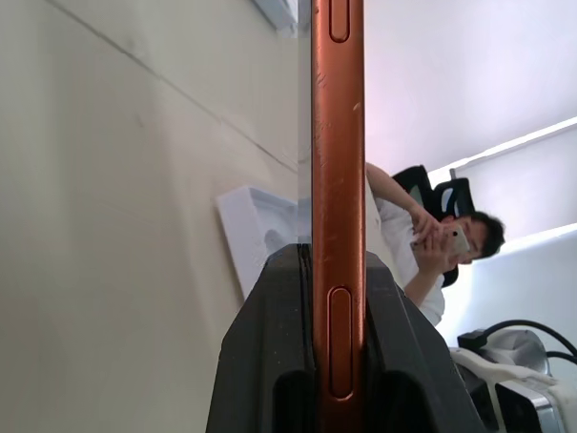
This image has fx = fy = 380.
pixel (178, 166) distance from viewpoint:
22 centimetres
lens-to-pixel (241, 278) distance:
23 centimetres
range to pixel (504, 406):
24 centimetres
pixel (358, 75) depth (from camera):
7 centimetres
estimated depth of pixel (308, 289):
7 centimetres
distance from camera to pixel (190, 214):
21 centimetres
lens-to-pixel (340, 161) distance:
7 centimetres
